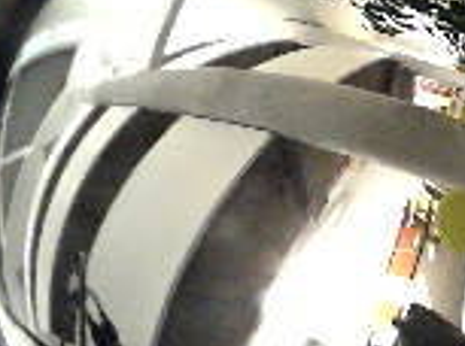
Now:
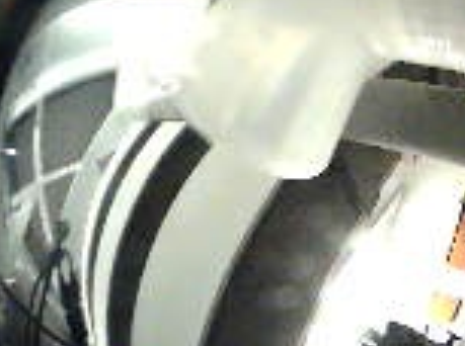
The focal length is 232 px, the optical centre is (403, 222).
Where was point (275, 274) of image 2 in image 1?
[225, 278]
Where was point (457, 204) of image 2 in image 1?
[400, 214]
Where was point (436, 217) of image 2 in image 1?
[379, 224]
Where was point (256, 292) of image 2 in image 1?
[206, 297]
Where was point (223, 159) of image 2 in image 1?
[174, 150]
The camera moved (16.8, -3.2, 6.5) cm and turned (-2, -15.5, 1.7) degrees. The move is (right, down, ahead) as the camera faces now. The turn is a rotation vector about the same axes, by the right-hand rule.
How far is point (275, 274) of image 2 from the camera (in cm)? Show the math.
In image 1: (225, 278)
Lens distortion: too large to triangulate
Depth by eye ~ 206.6 cm
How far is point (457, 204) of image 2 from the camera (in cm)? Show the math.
In image 1: (400, 214)
Lens distortion: small
Corrected for the turn = (400, 214) rotated by (2, 15.5, -1.7) degrees = (464, 205)
Shift in x = 464 - 457 = 7 px, too small to triangulate
Depth by eye ~ 595.9 cm
